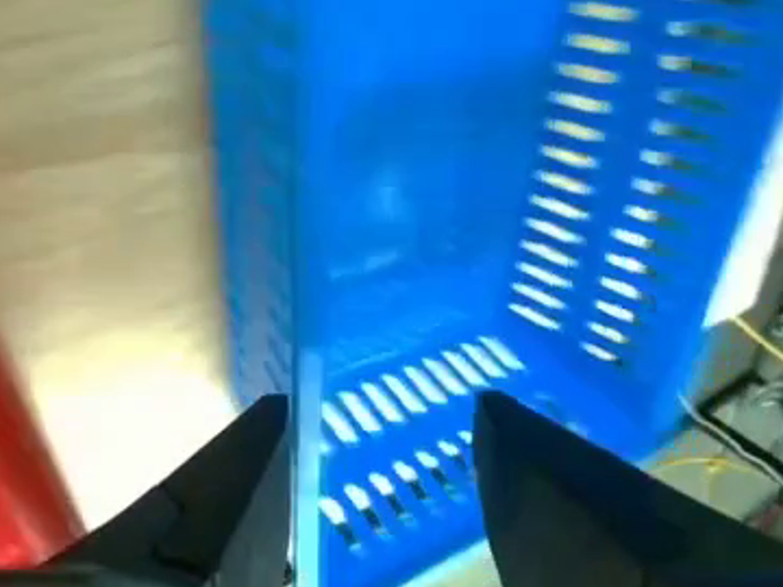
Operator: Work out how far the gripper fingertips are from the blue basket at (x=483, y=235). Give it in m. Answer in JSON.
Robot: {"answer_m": 0.109}
